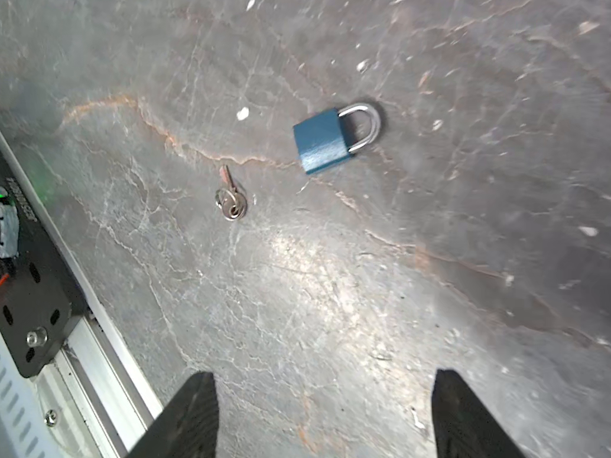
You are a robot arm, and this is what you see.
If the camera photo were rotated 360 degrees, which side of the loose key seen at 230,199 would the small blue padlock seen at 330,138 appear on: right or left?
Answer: right
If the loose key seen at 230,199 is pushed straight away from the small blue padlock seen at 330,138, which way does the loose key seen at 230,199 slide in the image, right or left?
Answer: left
